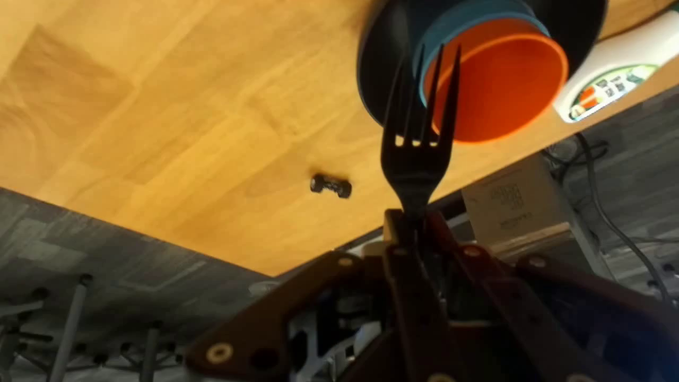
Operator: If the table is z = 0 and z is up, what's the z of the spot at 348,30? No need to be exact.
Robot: 0.00 m
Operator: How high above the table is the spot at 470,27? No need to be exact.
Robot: 0.09 m
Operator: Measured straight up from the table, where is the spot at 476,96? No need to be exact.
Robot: 0.09 m
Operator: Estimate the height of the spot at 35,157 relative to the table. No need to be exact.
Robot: 0.00 m
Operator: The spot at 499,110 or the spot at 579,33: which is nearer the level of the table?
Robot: the spot at 579,33
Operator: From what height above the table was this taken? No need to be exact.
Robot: 0.29 m
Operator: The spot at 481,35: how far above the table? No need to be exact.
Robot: 0.10 m
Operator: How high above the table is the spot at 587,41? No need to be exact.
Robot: 0.06 m
